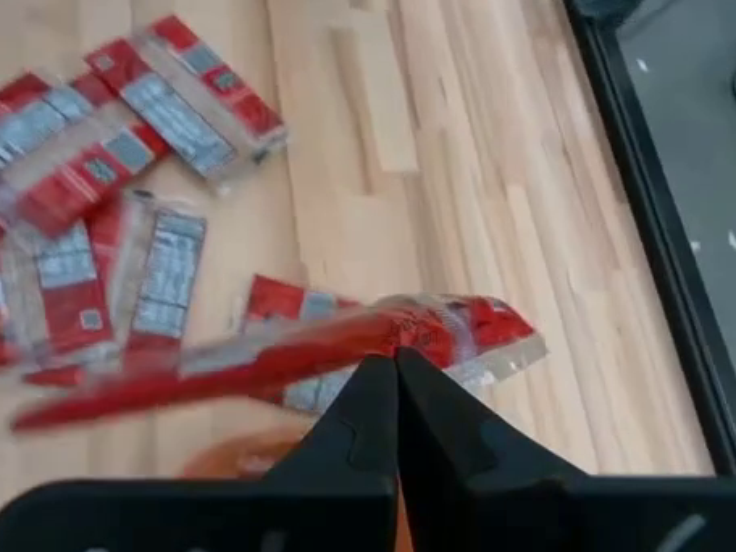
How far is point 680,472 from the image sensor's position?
1.708 ft

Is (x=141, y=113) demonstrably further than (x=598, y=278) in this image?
No

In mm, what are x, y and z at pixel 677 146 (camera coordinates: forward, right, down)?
(1908, 1111, -468)

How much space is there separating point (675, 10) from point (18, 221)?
255.5 cm

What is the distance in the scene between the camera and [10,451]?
1.219 ft

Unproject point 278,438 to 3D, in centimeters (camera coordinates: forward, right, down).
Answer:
(42.7, -7.4, 13.3)

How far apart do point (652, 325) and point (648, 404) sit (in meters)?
0.087

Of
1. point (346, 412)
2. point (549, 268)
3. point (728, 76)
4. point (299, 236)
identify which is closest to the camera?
point (346, 412)

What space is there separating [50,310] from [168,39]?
280mm

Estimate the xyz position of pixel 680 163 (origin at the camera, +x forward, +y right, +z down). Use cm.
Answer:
(188.7, 110.9, -39.9)

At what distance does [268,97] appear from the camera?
20.70 inches

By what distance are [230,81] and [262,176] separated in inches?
3.85

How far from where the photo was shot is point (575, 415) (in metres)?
0.510

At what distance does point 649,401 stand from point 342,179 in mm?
384

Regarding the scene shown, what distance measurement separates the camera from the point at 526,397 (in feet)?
1.647

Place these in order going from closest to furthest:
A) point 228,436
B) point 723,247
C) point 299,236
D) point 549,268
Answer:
point 228,436 → point 299,236 → point 549,268 → point 723,247

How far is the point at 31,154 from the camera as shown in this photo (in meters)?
0.418

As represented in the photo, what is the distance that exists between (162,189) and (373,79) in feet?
0.840

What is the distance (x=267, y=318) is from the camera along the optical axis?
453 mm

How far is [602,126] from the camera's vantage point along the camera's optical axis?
0.641 m

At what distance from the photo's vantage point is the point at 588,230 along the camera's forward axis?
1.922ft

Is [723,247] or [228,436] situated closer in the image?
[228,436]

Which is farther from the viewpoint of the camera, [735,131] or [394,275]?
[735,131]
